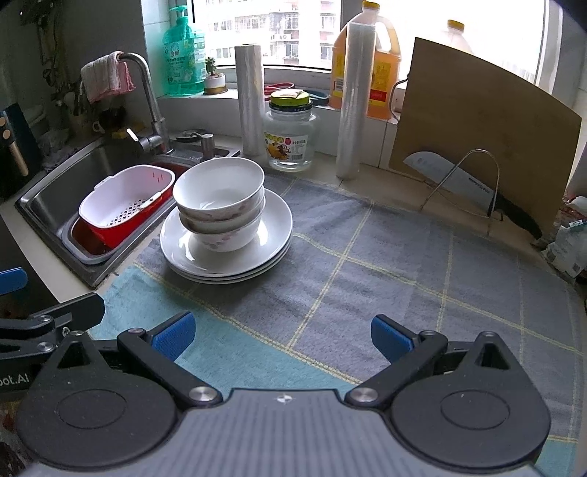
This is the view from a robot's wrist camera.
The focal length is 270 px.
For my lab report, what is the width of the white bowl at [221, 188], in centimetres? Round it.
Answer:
11
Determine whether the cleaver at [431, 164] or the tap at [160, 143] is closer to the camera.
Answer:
cleaver
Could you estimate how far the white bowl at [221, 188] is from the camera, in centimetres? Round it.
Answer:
35
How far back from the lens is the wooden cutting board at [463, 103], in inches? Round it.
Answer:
13
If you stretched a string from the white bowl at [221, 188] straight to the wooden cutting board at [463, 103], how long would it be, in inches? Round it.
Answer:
16
